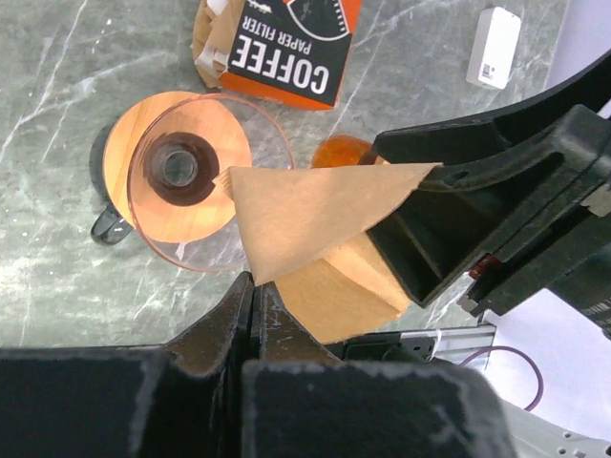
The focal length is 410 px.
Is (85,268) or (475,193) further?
(85,268)

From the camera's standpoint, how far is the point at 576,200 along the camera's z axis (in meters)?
0.125

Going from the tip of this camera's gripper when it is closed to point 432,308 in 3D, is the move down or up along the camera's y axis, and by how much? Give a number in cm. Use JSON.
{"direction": "down", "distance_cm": 11.8}

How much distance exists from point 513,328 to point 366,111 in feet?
1.789

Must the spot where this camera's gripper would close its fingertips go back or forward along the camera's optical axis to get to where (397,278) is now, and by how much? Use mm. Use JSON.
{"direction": "forward", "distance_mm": 44}

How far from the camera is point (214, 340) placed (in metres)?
0.083

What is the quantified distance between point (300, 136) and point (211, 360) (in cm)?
44.9

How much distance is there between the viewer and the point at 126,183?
302 mm

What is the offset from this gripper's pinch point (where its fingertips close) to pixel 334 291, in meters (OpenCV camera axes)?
(0.029, 0.008, 0.028)

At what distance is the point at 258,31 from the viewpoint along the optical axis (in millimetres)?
384

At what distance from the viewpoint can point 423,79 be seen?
23.16 inches

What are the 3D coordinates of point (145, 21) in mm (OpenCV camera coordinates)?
(-152, -197, 379)

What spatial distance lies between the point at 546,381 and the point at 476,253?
75.2 centimetres

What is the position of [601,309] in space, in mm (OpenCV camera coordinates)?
(109, 30, 158)

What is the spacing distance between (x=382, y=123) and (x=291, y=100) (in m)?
0.174

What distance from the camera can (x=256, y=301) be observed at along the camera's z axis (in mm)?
111

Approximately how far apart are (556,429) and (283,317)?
0.449 metres

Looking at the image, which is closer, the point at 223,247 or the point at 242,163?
the point at 242,163

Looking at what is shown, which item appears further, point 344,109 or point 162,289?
point 344,109

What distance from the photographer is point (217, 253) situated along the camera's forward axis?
46.4cm

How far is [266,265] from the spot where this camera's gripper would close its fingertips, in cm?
0.9

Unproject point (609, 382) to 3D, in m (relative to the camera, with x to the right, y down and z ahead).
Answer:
(0.482, 0.244, 0.684)

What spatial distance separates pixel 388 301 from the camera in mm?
190

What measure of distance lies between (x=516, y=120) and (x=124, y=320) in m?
0.406

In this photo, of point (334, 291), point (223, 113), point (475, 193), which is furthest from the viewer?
point (223, 113)

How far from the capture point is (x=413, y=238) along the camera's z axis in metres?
0.183

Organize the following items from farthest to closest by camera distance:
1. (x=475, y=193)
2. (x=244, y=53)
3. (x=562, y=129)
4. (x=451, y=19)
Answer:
(x=451, y=19), (x=244, y=53), (x=475, y=193), (x=562, y=129)
